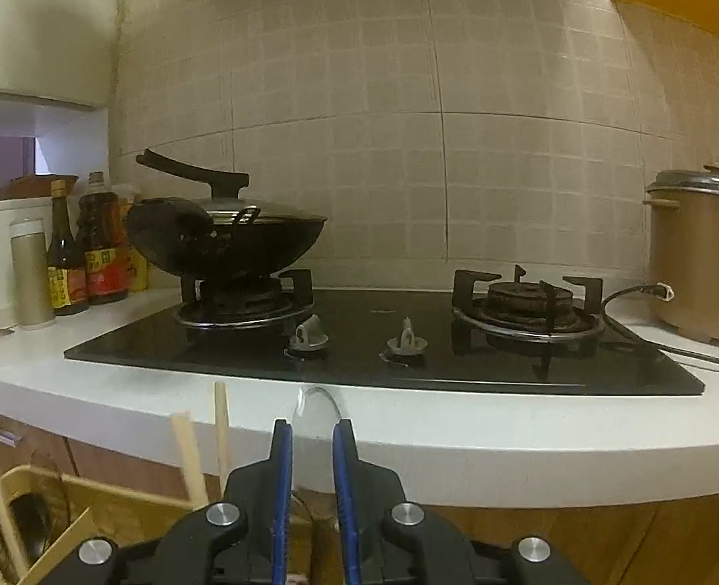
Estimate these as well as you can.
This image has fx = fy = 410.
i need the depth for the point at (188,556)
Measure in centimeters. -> Maybe 5.8 cm.
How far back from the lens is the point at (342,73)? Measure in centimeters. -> It's about 78.1 cm away.
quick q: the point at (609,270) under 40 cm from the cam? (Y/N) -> N
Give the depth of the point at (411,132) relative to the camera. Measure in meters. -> Roughly 0.784 m.
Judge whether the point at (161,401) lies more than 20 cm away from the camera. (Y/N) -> Y
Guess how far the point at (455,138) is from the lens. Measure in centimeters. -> Roughly 77.1 cm.
